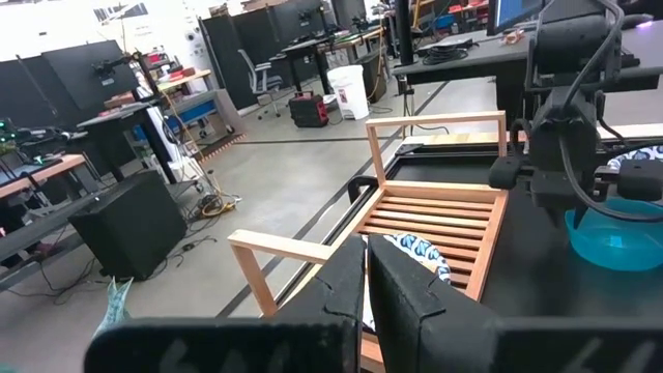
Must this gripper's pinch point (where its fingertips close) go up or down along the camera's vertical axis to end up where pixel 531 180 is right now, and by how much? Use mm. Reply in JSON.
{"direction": "up", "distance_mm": 30}

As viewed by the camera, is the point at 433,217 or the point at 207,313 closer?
the point at 433,217

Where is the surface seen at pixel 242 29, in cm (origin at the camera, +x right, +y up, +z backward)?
(-141.0, 247.0, -513.8)

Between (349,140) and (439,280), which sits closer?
(439,280)

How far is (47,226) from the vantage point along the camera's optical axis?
2.132m

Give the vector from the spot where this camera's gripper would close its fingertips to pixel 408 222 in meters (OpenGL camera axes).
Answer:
(0.127, -0.041, -0.512)

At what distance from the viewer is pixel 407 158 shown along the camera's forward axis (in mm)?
847

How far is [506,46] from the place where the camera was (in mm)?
1068

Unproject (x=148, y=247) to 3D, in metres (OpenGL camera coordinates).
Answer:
(-1.314, -0.405, -2.355)

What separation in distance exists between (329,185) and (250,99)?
340.6 centimetres

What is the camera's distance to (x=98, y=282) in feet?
7.844

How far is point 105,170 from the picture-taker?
10.443 ft

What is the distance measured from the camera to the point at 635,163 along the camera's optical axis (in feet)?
1.301

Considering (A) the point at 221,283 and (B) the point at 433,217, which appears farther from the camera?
(A) the point at 221,283

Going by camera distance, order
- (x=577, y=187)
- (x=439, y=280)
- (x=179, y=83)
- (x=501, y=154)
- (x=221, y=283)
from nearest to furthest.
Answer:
(x=439, y=280)
(x=577, y=187)
(x=501, y=154)
(x=221, y=283)
(x=179, y=83)

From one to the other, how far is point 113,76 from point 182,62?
7.861ft

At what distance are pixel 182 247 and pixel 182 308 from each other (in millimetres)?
750

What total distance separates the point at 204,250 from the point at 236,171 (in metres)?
1.501

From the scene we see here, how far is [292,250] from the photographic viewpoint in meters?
0.347

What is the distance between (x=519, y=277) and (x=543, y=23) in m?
0.319

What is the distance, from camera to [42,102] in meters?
3.312

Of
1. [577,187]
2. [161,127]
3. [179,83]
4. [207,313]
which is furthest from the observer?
[179,83]

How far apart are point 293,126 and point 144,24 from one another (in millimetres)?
2466

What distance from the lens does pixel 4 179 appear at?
7.003 ft

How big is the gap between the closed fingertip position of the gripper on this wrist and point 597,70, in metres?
0.383

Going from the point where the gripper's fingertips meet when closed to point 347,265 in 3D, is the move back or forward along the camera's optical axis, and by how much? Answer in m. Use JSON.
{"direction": "back", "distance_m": 0.029}

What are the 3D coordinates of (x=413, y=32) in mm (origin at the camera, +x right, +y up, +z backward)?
(296, 587, -1245)
